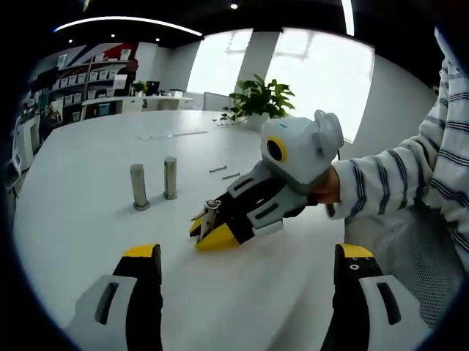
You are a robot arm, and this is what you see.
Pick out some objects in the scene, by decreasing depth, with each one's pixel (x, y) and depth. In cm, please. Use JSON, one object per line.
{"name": "green potted plant", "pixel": [140, 88], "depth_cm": 221.9}
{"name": "white desk", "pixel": [124, 104], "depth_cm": 187.1}
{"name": "green potted plant", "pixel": [258, 102], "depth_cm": 87.0}

